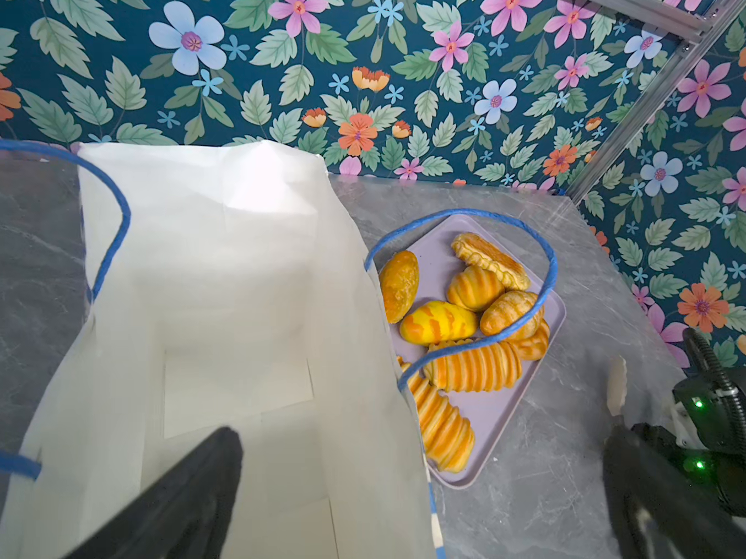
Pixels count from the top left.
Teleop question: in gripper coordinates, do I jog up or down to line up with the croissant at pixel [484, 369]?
Down.

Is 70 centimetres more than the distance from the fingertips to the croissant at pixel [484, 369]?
Yes.

